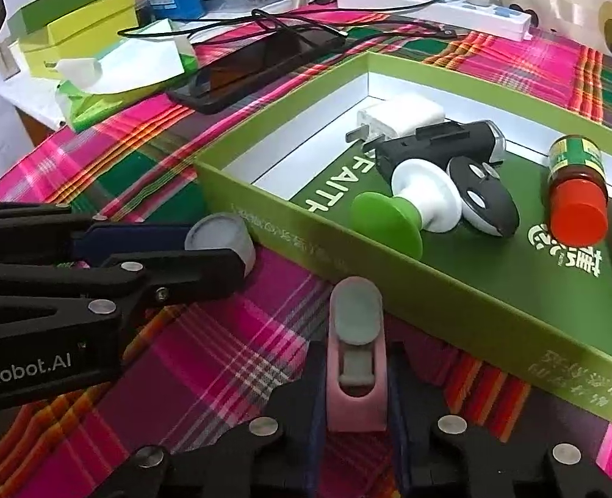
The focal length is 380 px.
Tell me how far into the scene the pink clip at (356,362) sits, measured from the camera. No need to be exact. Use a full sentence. As far as I can tell, the pink clip at (356,362) is 107 mm from the camera.
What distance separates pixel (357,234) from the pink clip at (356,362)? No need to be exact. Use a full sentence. A straight line from pixel (357,234) to the pink clip at (356,362) would be 39 mm long.
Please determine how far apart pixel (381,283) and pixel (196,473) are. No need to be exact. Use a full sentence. The distance of pixel (381,283) from pixel (196,473) is about 83 mm.
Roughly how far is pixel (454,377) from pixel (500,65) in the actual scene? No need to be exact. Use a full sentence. As the crow flies, pixel (454,377) to pixel (500,65) is 287 mm.
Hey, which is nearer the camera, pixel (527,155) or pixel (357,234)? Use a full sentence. Comparing how far pixel (527,155) and pixel (357,234) are from the camera, the nearer is pixel (357,234).
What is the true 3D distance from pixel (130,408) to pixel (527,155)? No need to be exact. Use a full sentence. The vector from pixel (130,408) to pixel (527,155) has a length of 234 mm.
